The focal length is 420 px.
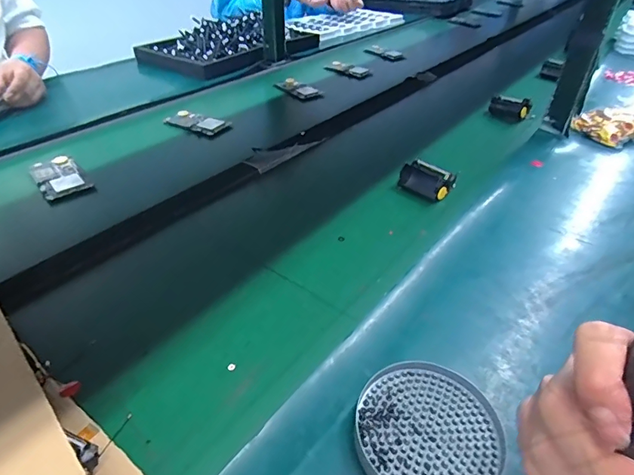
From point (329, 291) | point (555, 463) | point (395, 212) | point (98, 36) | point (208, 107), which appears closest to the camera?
point (555, 463)

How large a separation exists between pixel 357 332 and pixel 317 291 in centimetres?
7.3

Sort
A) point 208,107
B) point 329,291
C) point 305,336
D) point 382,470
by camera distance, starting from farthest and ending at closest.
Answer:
point 208,107 > point 329,291 > point 305,336 > point 382,470

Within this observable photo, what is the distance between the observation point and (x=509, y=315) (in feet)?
1.455

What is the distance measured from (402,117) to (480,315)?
2.173 feet

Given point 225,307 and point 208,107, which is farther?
point 208,107

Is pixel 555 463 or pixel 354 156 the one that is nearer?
pixel 555 463

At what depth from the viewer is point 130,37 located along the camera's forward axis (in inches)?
91.84

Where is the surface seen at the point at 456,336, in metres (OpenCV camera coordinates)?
(0.138, 0.099, 0.420)

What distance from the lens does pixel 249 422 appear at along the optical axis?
1.169 ft

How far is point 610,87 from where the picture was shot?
996 mm

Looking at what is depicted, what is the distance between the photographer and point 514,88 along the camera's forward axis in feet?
3.594

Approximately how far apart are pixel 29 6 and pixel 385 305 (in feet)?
3.692

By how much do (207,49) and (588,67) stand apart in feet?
2.639

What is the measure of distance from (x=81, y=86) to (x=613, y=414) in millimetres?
1245

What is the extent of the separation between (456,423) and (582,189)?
18.58 inches

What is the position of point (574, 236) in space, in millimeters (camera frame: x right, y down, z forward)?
(337, -1, 555)

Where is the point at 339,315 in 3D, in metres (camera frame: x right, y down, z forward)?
(0.024, 0.082, 0.443)

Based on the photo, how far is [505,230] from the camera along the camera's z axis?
1.816 ft

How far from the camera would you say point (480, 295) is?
0.462 meters

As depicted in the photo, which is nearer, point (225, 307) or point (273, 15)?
point (225, 307)

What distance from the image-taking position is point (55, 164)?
2.152 ft

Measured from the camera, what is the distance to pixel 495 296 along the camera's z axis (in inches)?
18.20
